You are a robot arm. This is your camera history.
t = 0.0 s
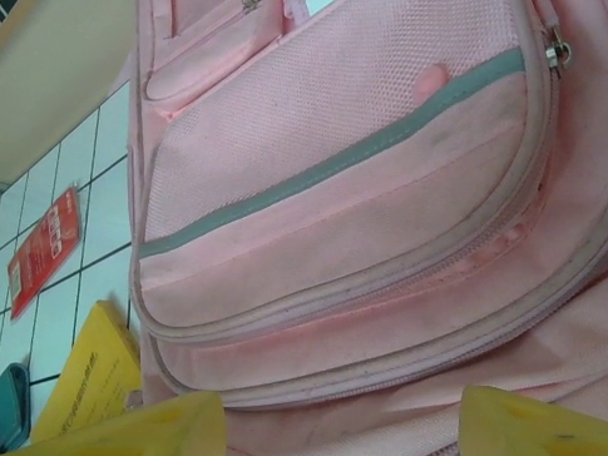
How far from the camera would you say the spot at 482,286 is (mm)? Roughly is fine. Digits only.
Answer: 164
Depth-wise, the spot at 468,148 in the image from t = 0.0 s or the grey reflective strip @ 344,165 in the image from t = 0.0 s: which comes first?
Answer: spot at 468,148 in the image from t = 0.0 s
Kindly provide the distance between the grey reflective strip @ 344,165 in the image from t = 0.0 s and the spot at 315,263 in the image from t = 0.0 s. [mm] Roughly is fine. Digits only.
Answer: 42
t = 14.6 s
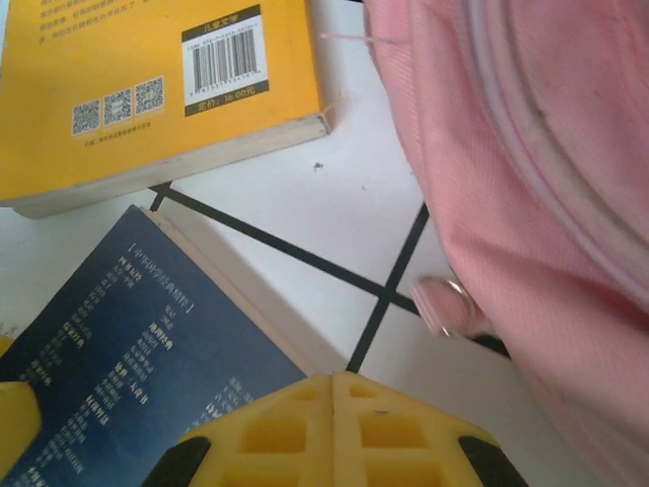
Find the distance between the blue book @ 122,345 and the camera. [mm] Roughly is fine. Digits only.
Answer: 132
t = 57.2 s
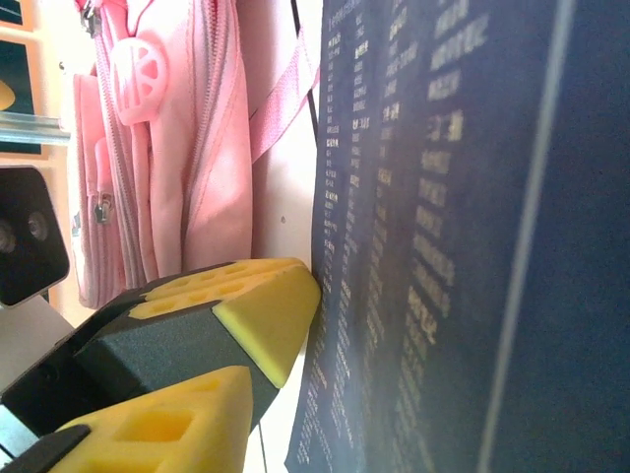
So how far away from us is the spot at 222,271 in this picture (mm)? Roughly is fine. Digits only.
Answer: 156
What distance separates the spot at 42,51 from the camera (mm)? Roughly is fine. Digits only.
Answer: 581
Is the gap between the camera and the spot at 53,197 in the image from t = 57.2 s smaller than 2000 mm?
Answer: yes
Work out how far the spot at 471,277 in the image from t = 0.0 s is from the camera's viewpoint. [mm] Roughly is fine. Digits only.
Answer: 167
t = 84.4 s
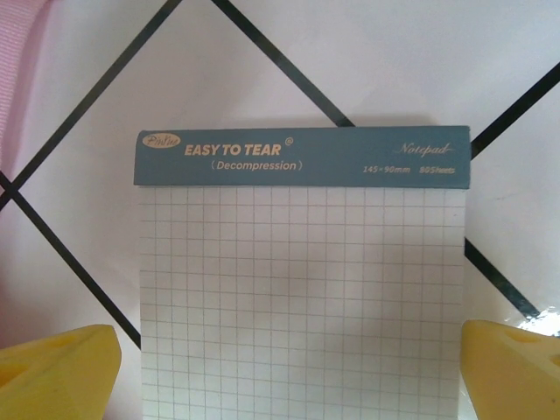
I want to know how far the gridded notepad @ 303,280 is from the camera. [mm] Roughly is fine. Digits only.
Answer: 101
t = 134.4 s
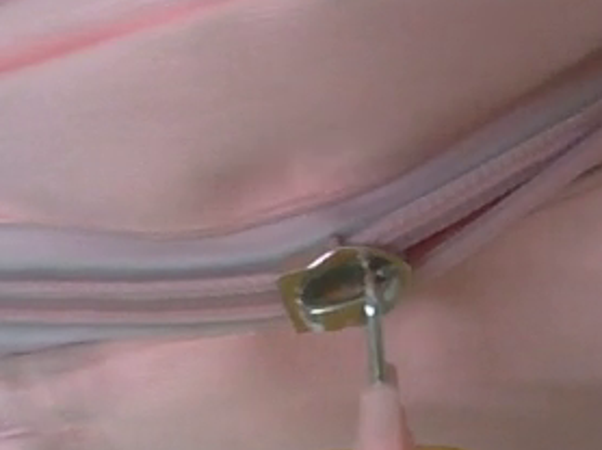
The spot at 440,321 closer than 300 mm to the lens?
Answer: yes
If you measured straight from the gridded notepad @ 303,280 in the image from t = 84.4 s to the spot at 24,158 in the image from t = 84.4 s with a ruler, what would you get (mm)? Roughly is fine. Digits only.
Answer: 109
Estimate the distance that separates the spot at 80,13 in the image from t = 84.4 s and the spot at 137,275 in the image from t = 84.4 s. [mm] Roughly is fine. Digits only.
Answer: 92
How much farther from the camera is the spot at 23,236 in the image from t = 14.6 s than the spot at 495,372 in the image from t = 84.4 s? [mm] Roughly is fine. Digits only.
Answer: 106
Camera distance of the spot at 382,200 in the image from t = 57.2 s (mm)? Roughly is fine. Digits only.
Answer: 104
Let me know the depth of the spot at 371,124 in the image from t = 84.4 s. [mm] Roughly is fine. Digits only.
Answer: 104
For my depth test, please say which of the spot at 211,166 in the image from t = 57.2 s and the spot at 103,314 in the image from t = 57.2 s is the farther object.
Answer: spot at 211,166 in the image from t = 57.2 s
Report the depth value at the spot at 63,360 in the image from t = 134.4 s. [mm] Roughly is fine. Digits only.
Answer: 171
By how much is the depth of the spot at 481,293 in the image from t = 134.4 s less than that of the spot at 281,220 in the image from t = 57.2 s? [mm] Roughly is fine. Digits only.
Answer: 28
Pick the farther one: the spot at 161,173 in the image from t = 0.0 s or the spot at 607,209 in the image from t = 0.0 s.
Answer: spot at 161,173 in the image from t = 0.0 s
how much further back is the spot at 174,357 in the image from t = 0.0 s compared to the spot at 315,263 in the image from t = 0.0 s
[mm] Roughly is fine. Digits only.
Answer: 54
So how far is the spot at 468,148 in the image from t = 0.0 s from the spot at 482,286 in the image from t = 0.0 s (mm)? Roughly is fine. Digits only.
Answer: 47
